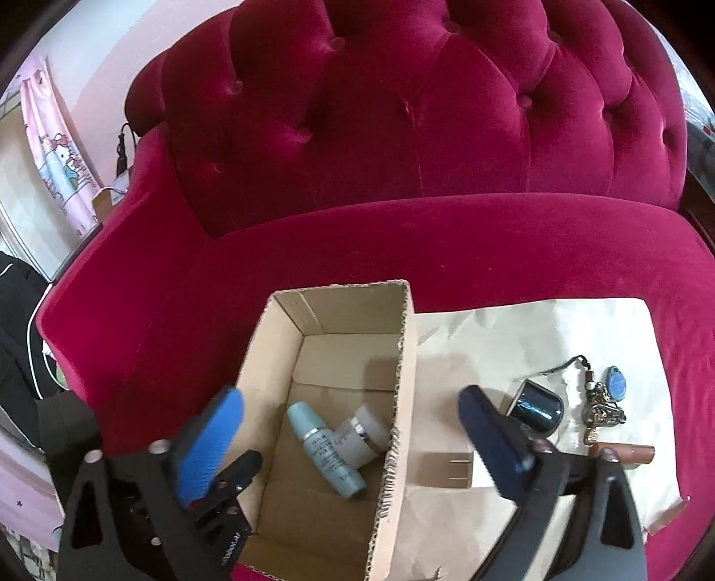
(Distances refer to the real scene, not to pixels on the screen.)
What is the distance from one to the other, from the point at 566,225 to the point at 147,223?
66.6 cm

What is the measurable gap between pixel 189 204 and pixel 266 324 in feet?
1.460

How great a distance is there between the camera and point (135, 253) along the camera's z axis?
36.2 cm

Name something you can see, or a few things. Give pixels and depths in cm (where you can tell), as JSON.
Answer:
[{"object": "white jar", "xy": [364, 438], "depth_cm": 16.3}, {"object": "brown lipstick tube", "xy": [626, 452]}, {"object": "cardboard box", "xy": [405, 358], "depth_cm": 16.6}, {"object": "keychain", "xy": [603, 402]}, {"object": "dark blue jar", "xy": [536, 407], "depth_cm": 14.7}, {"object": "light blue bottle", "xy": [324, 449], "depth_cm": 17.6}]

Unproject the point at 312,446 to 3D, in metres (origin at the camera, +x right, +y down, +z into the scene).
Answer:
(-0.030, 0.098, 0.180)

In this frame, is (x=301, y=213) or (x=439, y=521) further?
(x=301, y=213)

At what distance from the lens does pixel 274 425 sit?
0.686ft

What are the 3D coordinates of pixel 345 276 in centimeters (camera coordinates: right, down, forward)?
(-1.0, -3.8, 31.3)

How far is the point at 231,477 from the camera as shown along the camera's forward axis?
13.5 cm

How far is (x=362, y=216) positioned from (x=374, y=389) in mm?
262

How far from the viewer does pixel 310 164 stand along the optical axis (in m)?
0.397

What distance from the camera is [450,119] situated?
0.990ft

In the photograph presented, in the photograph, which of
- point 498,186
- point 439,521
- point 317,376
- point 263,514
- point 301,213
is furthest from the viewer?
point 301,213

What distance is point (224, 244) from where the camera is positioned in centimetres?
47.0

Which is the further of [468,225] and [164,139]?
[164,139]

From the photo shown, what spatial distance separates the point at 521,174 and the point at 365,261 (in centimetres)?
28.8

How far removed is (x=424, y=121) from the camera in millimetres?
312

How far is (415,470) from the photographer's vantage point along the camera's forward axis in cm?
17.5
